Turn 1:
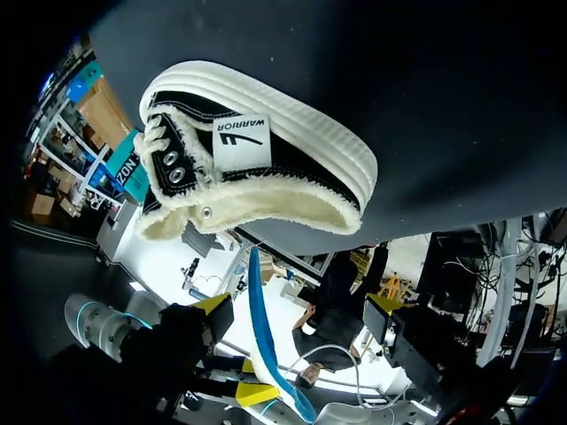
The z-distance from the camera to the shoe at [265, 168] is 10.4 centimeters.
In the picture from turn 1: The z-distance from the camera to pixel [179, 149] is 10.2 centimeters.
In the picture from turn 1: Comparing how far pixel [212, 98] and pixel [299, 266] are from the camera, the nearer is pixel [212, 98].
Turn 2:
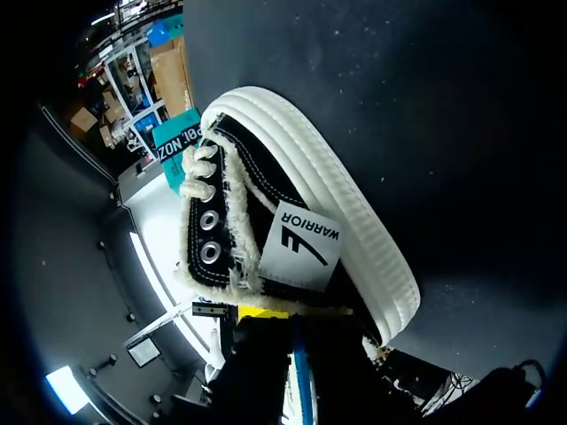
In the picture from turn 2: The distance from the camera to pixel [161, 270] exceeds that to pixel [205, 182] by 217.3 centimeters.
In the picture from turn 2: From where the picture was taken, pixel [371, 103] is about 6.3 centimeters away.
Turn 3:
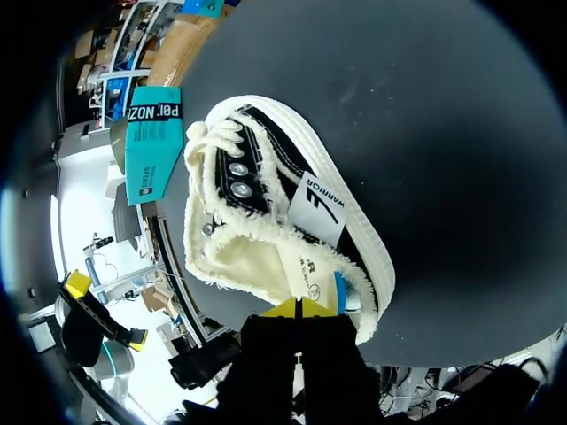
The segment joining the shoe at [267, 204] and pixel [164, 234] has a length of 128.5 centimeters.
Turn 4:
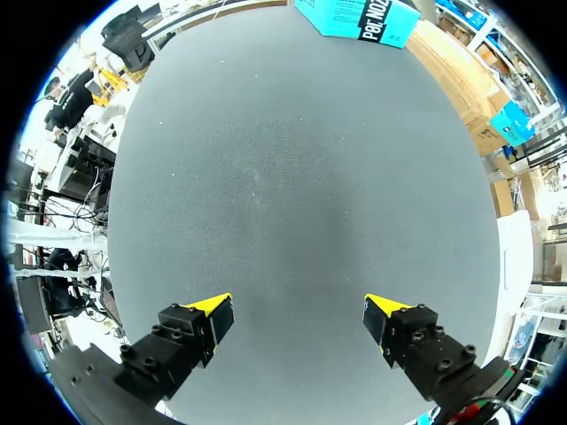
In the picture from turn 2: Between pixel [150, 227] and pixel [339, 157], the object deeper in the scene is pixel [150, 227].
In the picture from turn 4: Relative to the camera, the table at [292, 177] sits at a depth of 20.2 centimeters.
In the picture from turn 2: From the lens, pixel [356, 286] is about 8.3 centimeters away.
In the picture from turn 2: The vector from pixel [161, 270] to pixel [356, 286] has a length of 310.8 centimeters.
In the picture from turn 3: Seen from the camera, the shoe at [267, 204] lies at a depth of 9.7 centimeters.
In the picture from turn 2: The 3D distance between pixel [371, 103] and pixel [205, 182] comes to 10.6 centimeters.
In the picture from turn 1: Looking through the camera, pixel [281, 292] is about 304.0 centimeters away.
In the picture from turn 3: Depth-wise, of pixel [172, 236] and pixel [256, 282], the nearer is pixel [256, 282].
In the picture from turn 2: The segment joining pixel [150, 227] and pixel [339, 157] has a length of 322.7 centimeters.
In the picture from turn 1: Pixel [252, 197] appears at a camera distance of 15.6 centimeters.
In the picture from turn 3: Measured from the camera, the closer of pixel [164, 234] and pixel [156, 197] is pixel [156, 197].
